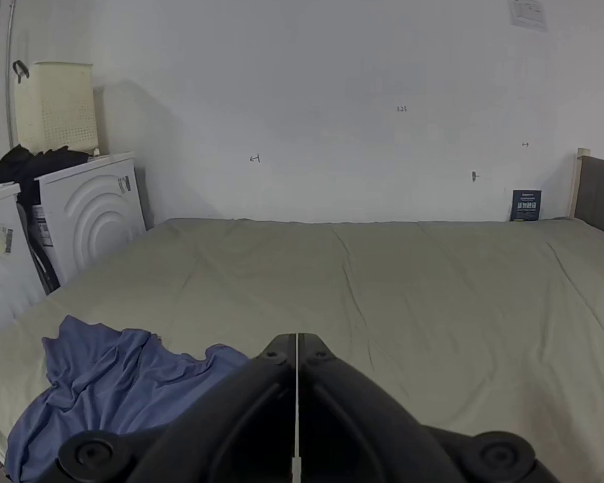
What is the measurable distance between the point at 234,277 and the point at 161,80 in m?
1.06

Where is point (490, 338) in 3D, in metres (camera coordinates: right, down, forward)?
(0.378, 0.205, 0.490)

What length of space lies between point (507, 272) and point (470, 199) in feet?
1.85

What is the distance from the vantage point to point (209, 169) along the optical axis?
1.28 meters

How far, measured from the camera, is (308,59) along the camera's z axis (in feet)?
3.38

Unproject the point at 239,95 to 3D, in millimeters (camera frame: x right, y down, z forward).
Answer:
(-271, -629, 1129)

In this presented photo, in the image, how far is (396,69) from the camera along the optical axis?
3.268 ft

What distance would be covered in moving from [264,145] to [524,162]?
1.20m

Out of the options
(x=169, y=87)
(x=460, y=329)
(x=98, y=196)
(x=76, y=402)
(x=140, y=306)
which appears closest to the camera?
(x=76, y=402)

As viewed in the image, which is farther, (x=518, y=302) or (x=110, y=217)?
(x=110, y=217)

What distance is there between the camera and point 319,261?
853 mm

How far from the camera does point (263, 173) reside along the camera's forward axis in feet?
4.10

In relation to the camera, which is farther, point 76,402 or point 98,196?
point 98,196

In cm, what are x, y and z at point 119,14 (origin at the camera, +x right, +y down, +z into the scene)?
(-98.2, -118.2, 100.4)

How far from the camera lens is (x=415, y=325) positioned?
1.837 feet

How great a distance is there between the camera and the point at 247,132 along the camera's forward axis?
1.19 m

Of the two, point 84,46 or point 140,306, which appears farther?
point 84,46

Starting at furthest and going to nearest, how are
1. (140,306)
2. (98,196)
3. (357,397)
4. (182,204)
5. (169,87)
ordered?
(182,204)
(169,87)
(98,196)
(140,306)
(357,397)

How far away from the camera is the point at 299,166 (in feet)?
3.98

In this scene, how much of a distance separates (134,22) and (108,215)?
1009 mm

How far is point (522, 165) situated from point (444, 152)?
0.41 metres

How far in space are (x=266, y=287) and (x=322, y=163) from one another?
667mm

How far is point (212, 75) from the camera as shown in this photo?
1107 millimetres
